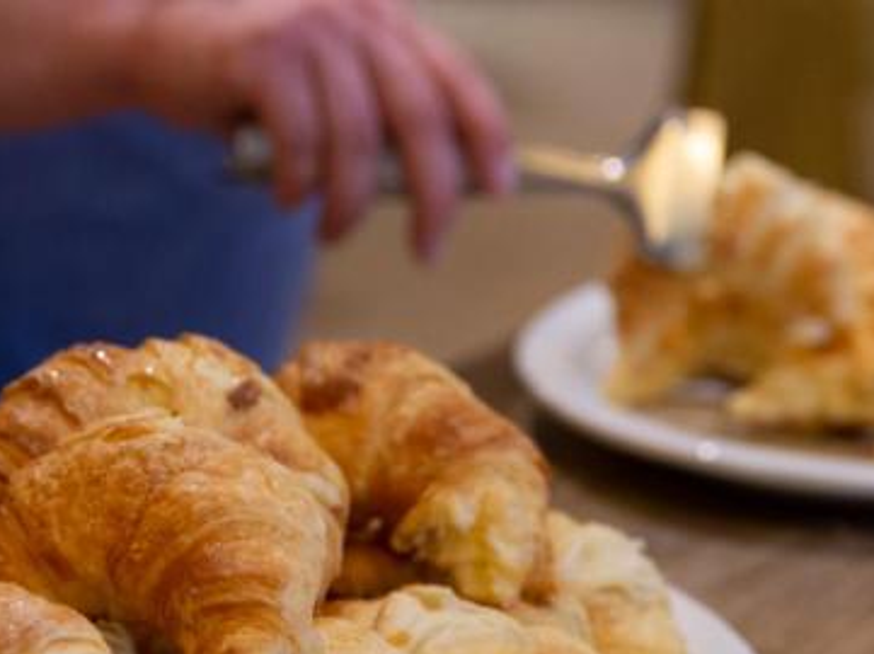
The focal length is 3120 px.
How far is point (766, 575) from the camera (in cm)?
107.1
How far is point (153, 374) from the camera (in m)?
0.867
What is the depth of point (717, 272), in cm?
121.1
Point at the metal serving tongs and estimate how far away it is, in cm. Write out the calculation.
Position in the image: (628, 178)
Edge pixels: (231, 153), (715, 187)
Span in pixels = √((715 − 231)² + (187 − 153)²) = 485 px
True span ≈ 19.4 cm
Depth = focal length × true span ÷ span in pixels = 3120 × 19.4 ÷ 485 = 124.8 cm
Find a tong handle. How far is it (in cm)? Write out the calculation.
Position in the image: (393, 175)
Edge pixels: (228, 156), (625, 170)
Span in pixels = √((625 − 228)² + (170 − 156)²) = 397 px
True span ≈ 16.2 cm
Depth = focal length × true span ÷ span in pixels = 3120 × 16.2 ÷ 397 = 127.3 cm
